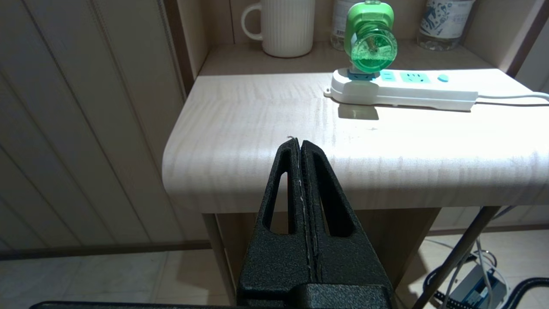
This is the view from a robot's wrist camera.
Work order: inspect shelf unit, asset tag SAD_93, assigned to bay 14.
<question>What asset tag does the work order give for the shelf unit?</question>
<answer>The asset tag is SAD_93.</answer>
<question>Next: depth of the point at (x=138, y=265) minus depth of the point at (x=412, y=88). In centimetres, please. Use a full sentence.</question>
<answer>Compared with the point at (x=412, y=88), the point at (x=138, y=265) is farther from the lens by 67.5 cm.</answer>
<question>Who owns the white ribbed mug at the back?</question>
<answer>I can't tell who owns the mug from this photo.</answer>
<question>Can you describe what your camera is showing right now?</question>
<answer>My black gripper fingers point toward a pale wood-look surface with rounded front corners. On it are a white power strip and a green see-through bottle, with a white ribbed mug and clear bottles in the compartment behind. Below and to the sides I can see paneled walls, a light floor and some cables at the lower right.</answer>
